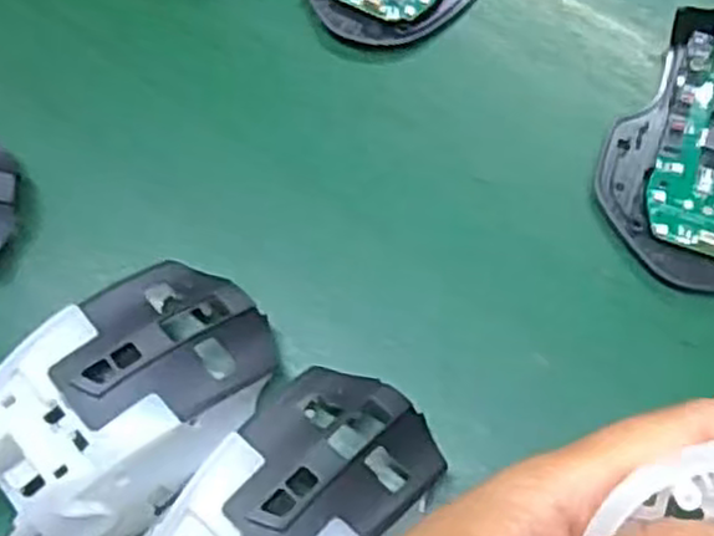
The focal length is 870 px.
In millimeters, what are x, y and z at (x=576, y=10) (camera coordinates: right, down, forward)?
(90, -104, 349)

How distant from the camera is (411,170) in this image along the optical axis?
0.325 m

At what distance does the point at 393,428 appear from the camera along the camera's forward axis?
0.879 feet

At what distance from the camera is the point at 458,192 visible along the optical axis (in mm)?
319

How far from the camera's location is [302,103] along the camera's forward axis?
0.343 metres

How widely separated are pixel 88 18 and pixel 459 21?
0.151 metres

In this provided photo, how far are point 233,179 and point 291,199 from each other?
0.025 m

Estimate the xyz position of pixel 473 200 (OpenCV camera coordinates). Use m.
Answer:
(0.043, -0.024, 0.316)

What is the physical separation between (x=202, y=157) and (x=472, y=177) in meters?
0.103

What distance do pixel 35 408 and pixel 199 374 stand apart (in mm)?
48

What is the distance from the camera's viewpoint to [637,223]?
0.307 meters

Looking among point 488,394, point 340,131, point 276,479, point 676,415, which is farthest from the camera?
point 340,131

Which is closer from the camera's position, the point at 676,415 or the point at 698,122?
the point at 676,415

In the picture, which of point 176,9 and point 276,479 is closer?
point 276,479

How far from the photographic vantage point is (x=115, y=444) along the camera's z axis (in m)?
0.262

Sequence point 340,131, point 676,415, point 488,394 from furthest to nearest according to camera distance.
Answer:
1. point 340,131
2. point 488,394
3. point 676,415

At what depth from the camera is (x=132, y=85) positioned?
35.0 cm

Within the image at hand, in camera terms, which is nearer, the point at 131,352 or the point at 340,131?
the point at 131,352

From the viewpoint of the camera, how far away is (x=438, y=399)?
11.30 inches

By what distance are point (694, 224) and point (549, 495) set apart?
0.529 ft

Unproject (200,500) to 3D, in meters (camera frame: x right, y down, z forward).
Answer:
(-0.044, 0.066, 0.250)

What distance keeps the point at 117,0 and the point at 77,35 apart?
0.022m

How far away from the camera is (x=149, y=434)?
26.3 cm
